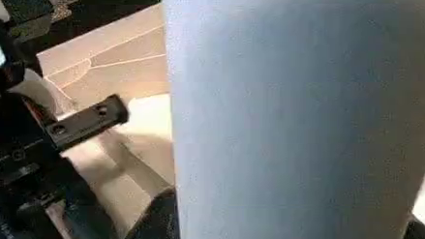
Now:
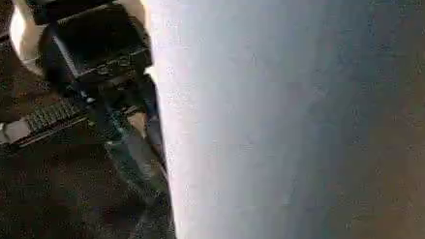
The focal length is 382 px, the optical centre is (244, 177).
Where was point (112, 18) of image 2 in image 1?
[5, 109]
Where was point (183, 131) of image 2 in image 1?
moved
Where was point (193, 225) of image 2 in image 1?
moved
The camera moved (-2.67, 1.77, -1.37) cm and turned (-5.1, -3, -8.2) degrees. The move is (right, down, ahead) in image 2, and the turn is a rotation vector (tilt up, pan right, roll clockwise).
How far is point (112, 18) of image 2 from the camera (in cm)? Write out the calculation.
In image 1: (5, 109)
Lens distortion: small
Corrected for the turn = (5, 109) rotated by (5.1, 3, 8.2) degrees = (41, 44)
Disparity in x = 41 − 112 = -71 px
Pixels from centre = 41 − 244 = -203 px
Depth = (focal length × move right − pixels from centre × move ahead) ÷ disparity = (382 × (-2.67) − (-203) × (-1.37)) ÷ (-71) = (-1019.94 − 278.11) ÷ (-71) = -1298.05 ÷ (-71) = 18.3 cm
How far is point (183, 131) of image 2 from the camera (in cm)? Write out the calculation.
In image 1: it moved, so can't triangulate
Depth ≈ 5.3 cm
